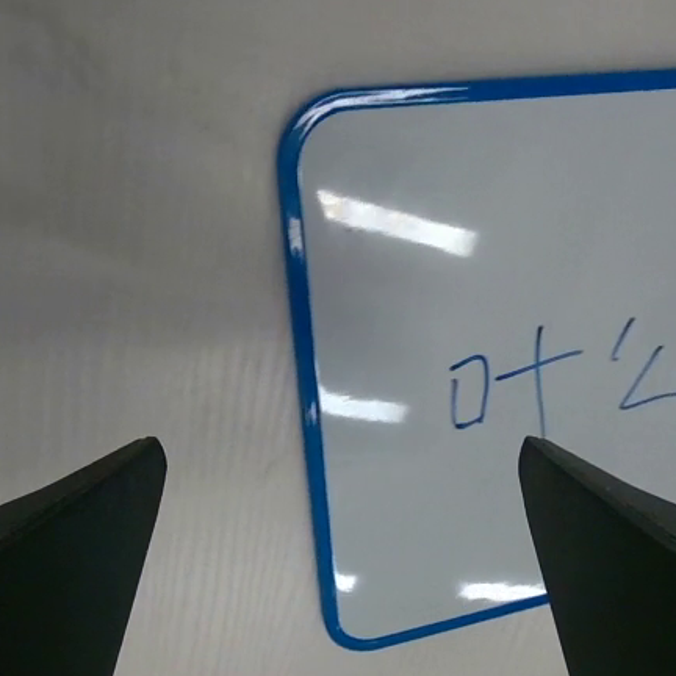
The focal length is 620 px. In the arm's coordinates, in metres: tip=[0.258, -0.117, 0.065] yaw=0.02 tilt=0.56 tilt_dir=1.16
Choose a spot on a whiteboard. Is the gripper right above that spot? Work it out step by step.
Whiteboard: at (587, 262)
Spot straight below the gripper: (297, 370)
Error right in the image ≈ 0.103 m
Error up in the image ≈ 0.031 m
Image right, in the arm's axes = (cos(yaw), sin(yaw)) = (cos(0.02), sin(0.02)) = (1.000, 0.020)
Image up, in the arm's axes = (-sin(yaw), cos(yaw)) = (-0.020, 1.000)
Move = error right * image right + error up * image up = 0.103 * (1.000, 0.020) + 0.031 * (-0.020, 1.000) = (0.102, 0.033) m
Goal = tip + move = (0.258, -0.117) + (0.102, 0.033) = (0.360, -0.084) m
Distance to move = sqrt(0.102^2 + 0.033^2) = 0.107 m
Lined up (within 0.02 m)? 0.107 >= 0.02, so no
